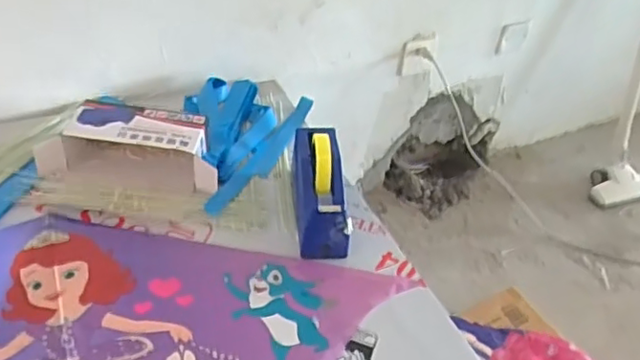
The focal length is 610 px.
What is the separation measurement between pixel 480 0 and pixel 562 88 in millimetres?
447

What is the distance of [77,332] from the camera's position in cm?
76.5

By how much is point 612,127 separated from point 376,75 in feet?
2.465

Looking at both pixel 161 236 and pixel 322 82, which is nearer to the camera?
pixel 161 236

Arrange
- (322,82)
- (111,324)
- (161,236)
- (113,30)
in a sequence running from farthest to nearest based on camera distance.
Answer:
(322,82) → (113,30) → (161,236) → (111,324)

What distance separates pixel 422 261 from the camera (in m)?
1.520

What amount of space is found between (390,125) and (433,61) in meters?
0.190

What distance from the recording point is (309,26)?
122.6 centimetres

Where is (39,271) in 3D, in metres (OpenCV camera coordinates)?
(-0.378, 0.123, 0.826)

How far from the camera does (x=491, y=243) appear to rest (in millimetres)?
1533

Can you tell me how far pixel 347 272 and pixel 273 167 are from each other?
0.794 ft

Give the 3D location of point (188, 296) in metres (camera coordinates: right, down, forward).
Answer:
(-0.175, 0.155, 0.821)

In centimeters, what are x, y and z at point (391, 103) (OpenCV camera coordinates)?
(17.3, -18.3, 148.1)

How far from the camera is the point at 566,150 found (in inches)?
75.18

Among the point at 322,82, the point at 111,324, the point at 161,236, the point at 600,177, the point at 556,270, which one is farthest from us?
the point at 600,177

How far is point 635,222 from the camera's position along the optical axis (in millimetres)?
1612

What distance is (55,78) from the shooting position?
3.413ft

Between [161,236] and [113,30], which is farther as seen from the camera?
[113,30]

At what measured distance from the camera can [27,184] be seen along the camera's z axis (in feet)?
3.072

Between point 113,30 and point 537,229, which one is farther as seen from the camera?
point 537,229

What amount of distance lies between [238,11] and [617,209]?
1.138 meters

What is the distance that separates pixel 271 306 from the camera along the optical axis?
0.825 metres

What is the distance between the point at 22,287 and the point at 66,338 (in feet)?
0.345
